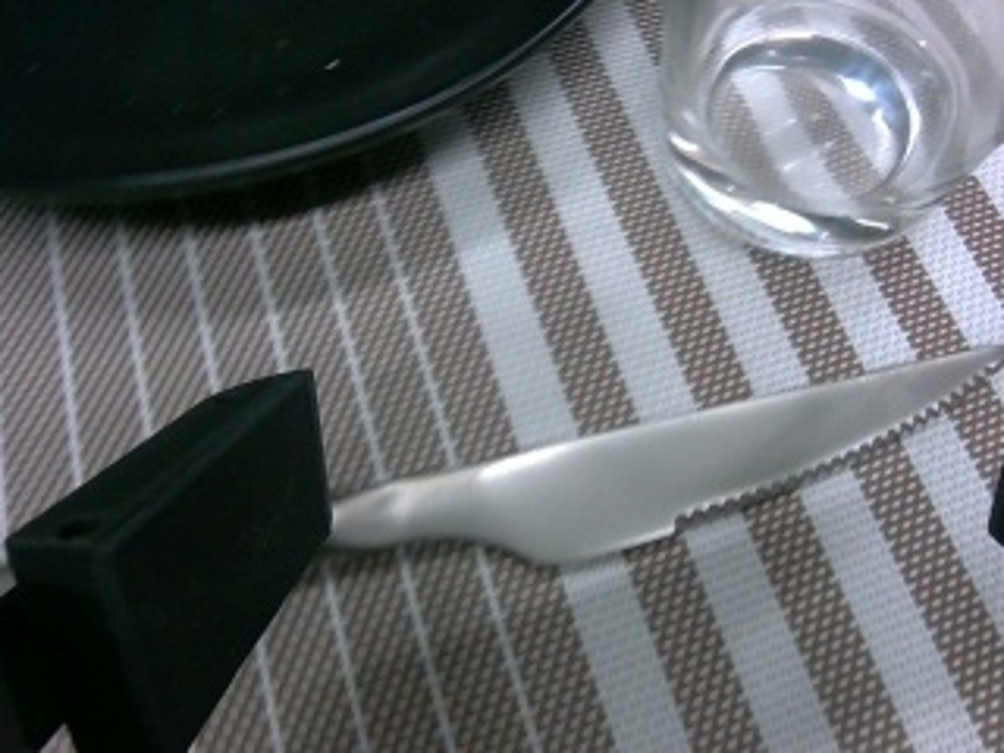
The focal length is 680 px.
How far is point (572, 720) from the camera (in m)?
0.109
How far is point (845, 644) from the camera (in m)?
0.115
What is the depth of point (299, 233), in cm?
13.8
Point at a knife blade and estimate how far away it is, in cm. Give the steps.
Location: (594, 494)
Edges: (367, 548), (926, 419)
Size in pixels = √((926 - 367)² + (548 - 419)²) = 574 px
True size ≈ 10.5 cm
Distance from the camera = focal length · true size / size in pixels = 680 · 10.5 / 574 = 12.4 cm
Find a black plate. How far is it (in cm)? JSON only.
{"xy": [108, 98], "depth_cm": 13.6}
